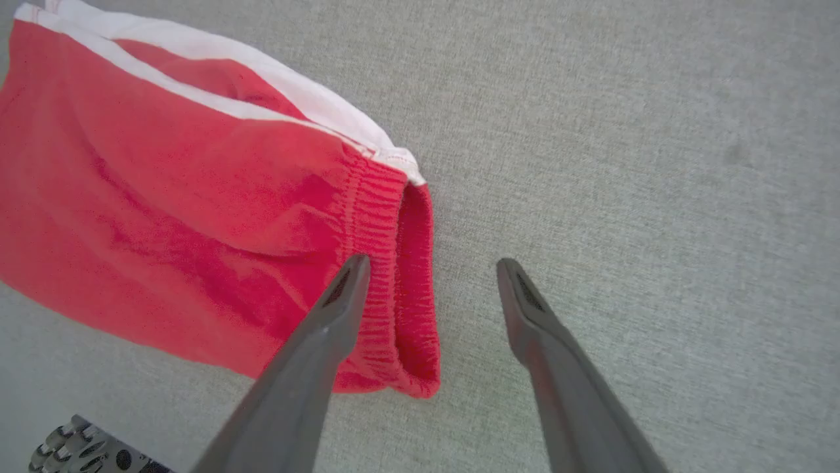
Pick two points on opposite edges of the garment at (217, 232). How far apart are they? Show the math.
Actual size: about 16.0 cm
Endpoints: (183, 357), (266, 56)
Size in pixels = sqrt((266 - 183)^2 + (357 - 56)^2) = 312 px
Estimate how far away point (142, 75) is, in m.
0.163
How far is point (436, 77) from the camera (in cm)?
15.9
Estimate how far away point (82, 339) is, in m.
0.179
